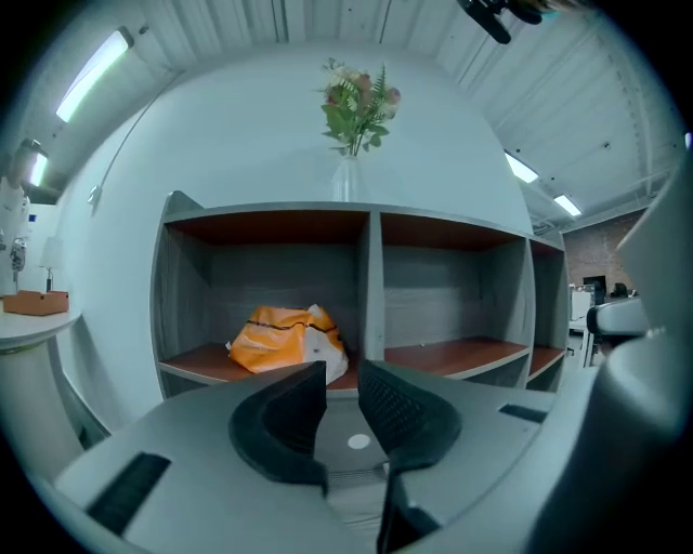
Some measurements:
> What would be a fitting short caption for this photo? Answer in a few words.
Gripper facing shelves with an orange bag
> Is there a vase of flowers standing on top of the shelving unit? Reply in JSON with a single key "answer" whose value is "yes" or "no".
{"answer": "yes"}
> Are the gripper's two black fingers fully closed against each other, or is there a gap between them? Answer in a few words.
Slightly open, with a narrow gap
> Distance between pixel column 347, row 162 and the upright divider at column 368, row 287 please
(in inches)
about 8.7 inches
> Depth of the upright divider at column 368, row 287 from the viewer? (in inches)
about 7.0 inches
